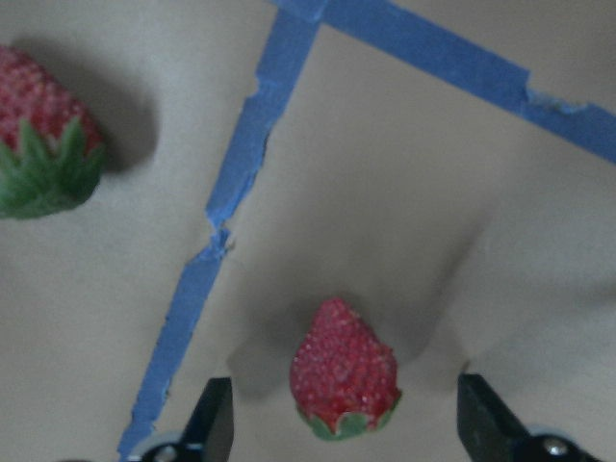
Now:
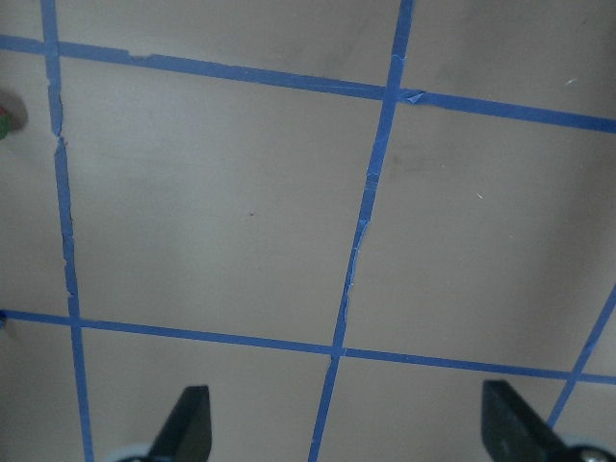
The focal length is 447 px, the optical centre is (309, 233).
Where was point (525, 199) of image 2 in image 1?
out of view
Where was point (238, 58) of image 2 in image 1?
out of view
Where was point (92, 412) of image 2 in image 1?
out of view
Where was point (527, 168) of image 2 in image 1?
out of view
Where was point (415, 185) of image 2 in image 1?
out of view
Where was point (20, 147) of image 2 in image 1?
[103, 225]
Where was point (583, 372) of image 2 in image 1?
out of view
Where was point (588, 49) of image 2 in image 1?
out of view
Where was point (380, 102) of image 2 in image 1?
out of view
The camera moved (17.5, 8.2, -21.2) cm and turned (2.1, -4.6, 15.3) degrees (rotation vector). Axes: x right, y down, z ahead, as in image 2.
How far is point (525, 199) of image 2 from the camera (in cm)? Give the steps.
Match in image 1: out of view, so can't triangulate
Depth by eye: about 35.7 cm
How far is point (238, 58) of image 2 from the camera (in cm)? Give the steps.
Match in image 1: out of view, so can't triangulate
Depth by eye: about 31.3 cm
